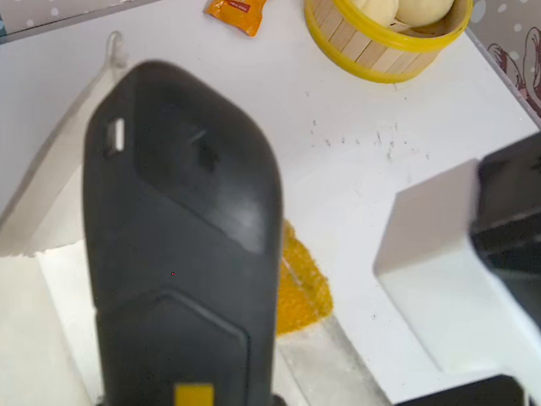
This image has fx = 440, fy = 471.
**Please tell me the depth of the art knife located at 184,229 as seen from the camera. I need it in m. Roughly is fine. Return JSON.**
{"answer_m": 0.07}

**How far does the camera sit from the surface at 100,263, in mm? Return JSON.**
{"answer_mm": 68}

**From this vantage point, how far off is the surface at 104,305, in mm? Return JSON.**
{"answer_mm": 69}

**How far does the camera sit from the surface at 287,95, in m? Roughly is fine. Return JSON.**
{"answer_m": 0.48}

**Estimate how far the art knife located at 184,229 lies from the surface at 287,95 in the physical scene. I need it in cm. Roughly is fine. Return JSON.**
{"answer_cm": 43}

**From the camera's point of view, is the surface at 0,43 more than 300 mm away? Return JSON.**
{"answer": true}

